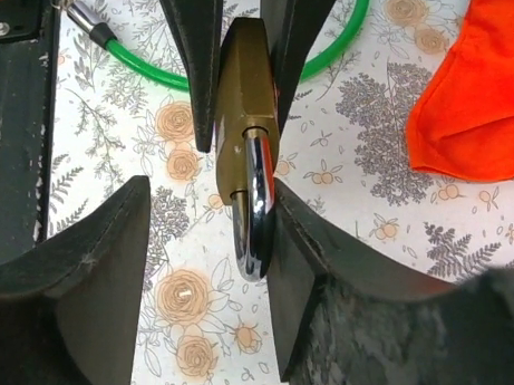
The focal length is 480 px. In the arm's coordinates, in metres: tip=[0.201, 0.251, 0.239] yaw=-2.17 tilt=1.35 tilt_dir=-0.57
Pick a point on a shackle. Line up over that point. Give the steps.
Shackle: at (254, 214)
Going straight down, the gripper lands at: (238, 297)
Error right in the picture ≈ 0.014 m
Error up in the picture ≈ -0.016 m, ignoring height (the point only appears above the landing spot because of the viewpoint)
Picture right, in the arm's axes = (cos(yaw), sin(yaw)) = (cos(-2.17), sin(-2.17)) = (-0.564, -0.826)
Picture up, in the arm's axes = (-sin(yaw), cos(yaw)) = (0.826, -0.564)
Move = error right × picture right + error up × picture up = 0.014 × (-0.564, -0.826) + (-0.016) × (0.826, -0.564) = (-0.021, -0.003) m
Target = tip + move = (0.201, 0.251) + (-0.021, -0.003) = (0.180, 0.248) m
Distance to move = √((-0.021)² + (-0.003)²) = 0.021 m
Lined up before moving (within 0.02 m)? 0.021 ≥ 0.02, so no
